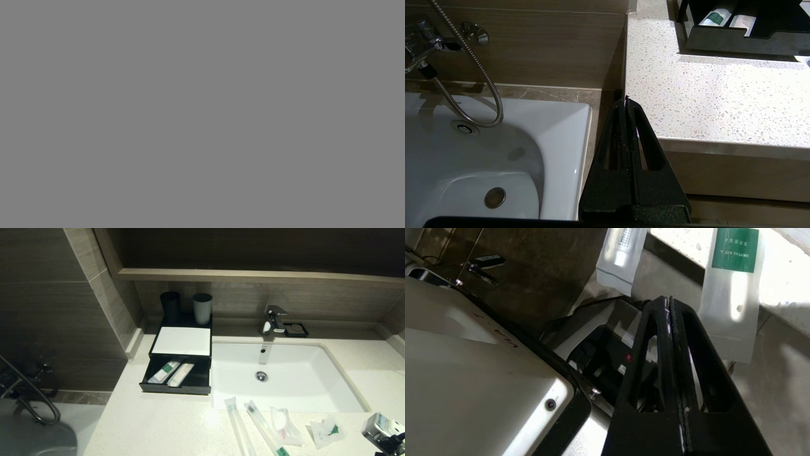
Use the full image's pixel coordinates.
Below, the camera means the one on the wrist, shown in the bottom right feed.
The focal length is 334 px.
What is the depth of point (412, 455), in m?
0.216
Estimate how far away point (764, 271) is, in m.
0.223
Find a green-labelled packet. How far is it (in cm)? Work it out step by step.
Location: (733, 265)
Edge pixels: (711, 244), (765, 251)
Size in pixels = sqrt((765 - 711)^2 + (251 - 244)^2) = 54 px
Physical size: about 3.6 cm
Depth = focal length * physical size / size in pixels = 334 * 3.6 / 54 = 22.3 cm
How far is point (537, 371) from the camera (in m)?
0.305
